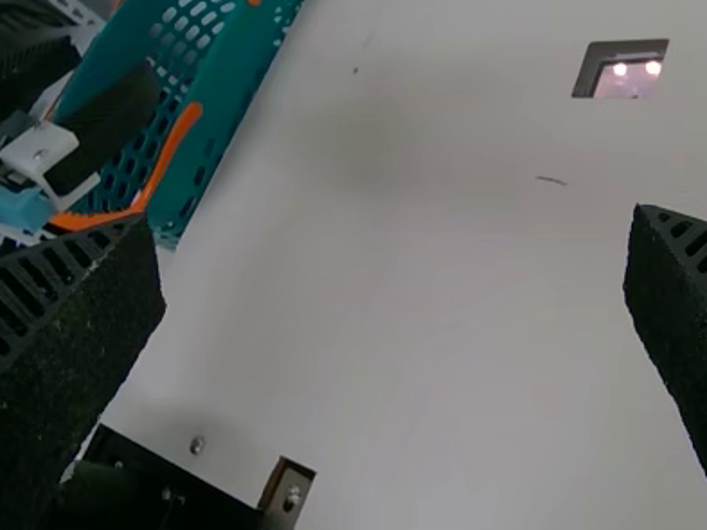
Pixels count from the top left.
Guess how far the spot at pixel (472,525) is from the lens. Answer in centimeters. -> 41.7
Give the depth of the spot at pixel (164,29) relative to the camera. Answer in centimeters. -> 92.3
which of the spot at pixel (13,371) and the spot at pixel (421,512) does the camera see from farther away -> spot at pixel (421,512)
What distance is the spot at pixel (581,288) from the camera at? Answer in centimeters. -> 43.5
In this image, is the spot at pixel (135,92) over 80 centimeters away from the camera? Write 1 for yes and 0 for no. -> 0
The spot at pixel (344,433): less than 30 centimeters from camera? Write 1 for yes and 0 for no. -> 0
